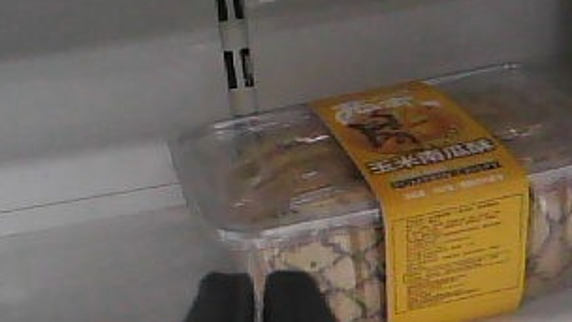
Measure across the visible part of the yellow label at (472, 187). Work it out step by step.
True span: about 7.3 cm
Edges: (383, 216), (526, 171)
Span in the image = sqrt((526 - 383)^2 + (216 - 171)^2) = 150 px
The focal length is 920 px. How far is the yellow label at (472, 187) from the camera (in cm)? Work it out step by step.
Depth = focal length * true span / span in the image = 920 * 7.3 / 150 = 44.8 cm
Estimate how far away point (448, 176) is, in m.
0.444
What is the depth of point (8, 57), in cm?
60.6
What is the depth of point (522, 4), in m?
0.626
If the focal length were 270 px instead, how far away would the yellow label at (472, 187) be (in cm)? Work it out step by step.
Depth = focal length * true span / span in the image = 270 * 7.3 / 150 = 13.1 cm
